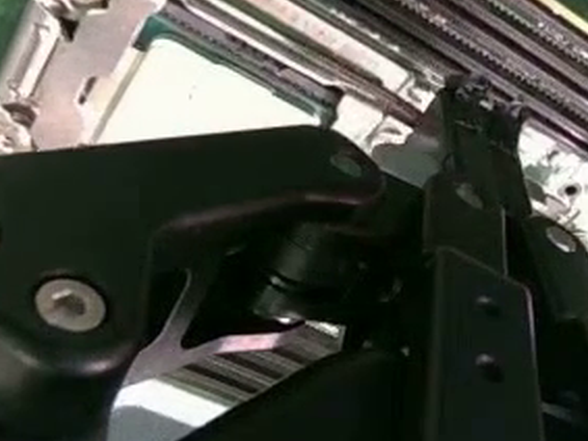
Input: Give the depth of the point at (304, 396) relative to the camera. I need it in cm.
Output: 8.2 cm.
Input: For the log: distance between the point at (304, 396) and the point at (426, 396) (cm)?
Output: 1.2 cm.
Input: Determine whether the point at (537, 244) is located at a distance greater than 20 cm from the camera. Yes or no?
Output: No.
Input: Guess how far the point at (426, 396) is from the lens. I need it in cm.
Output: 7.7 cm.
